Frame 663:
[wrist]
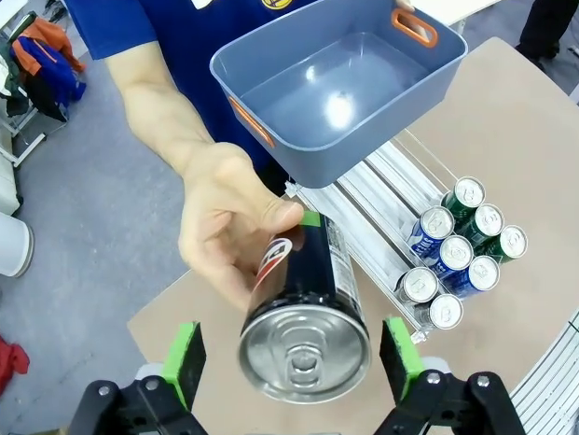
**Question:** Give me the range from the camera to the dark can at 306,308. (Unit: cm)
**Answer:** Approximately 12.6 cm.

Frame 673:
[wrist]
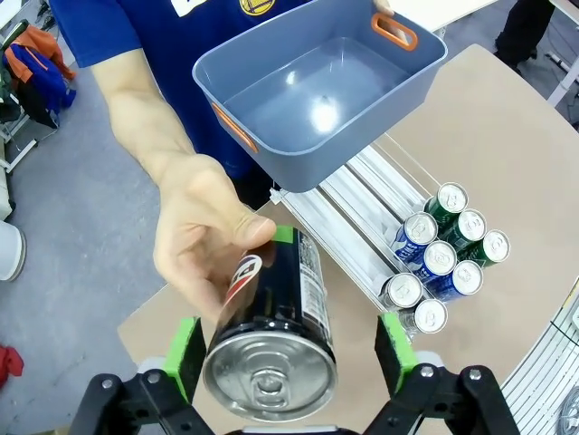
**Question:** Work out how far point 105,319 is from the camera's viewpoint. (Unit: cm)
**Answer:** Approximately 149.0 cm.

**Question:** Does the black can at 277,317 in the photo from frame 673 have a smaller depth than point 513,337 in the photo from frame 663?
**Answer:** Yes.

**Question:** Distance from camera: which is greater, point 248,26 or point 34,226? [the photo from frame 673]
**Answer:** Point 34,226.

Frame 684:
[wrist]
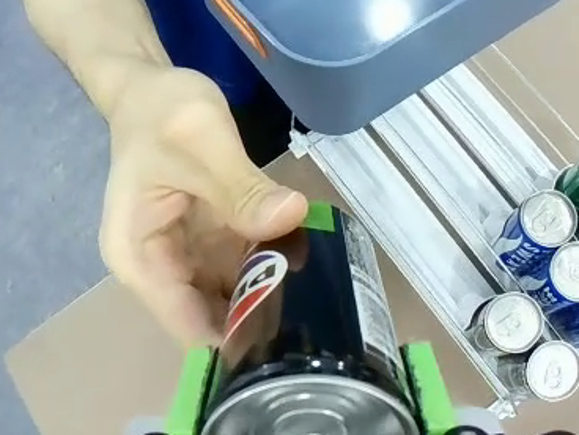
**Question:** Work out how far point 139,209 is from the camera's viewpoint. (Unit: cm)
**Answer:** Approximately 22.8 cm.

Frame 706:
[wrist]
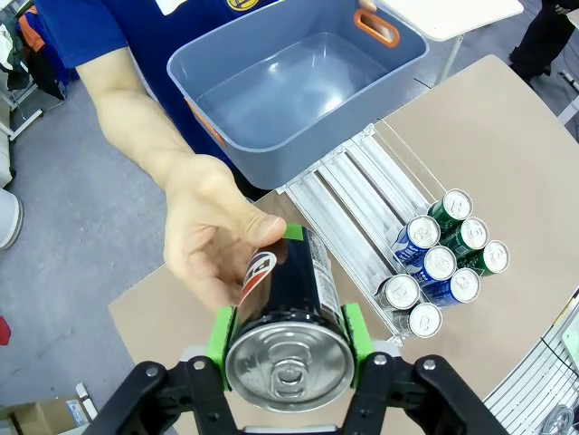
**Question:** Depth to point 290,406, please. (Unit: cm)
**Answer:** Approximately 11.7 cm.

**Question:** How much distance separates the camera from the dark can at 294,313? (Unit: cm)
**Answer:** Approximately 11.2 cm.

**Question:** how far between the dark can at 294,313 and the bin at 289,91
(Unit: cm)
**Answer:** Approximately 41.8 cm.

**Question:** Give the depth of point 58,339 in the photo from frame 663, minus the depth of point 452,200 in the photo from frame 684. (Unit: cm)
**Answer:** 93.3 cm.

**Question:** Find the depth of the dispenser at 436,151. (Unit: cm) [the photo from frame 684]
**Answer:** Approximately 62.0 cm.

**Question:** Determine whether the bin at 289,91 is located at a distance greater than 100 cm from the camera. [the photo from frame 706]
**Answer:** No.

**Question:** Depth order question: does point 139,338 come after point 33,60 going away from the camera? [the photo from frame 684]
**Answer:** No.

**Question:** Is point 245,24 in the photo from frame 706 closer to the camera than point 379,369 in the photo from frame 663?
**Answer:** Yes.

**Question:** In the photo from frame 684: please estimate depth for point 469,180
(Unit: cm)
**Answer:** Approximately 60.6 cm.

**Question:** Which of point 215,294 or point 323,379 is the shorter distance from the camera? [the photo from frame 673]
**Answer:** Point 323,379.

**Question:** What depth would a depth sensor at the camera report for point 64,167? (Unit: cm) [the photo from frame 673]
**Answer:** Approximately 185.6 cm.

